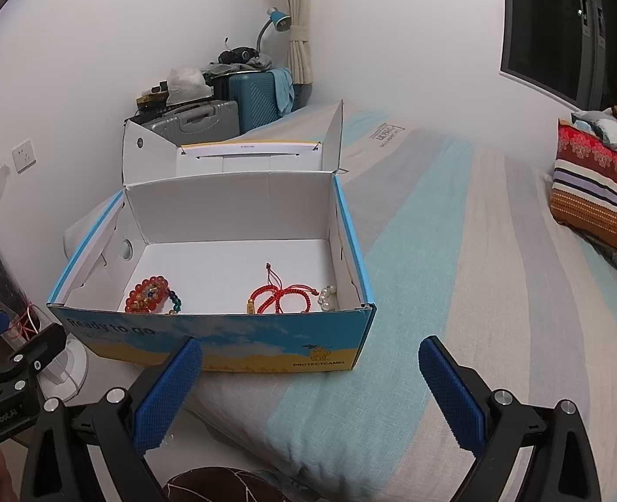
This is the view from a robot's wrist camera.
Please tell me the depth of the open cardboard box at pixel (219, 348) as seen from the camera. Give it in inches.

The depth is 8.9 inches.

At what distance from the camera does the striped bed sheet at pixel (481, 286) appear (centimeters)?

It's roughly 36.7 centimeters from the lens.

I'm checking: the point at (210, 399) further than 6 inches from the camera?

yes

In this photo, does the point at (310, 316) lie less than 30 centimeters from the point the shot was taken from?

yes

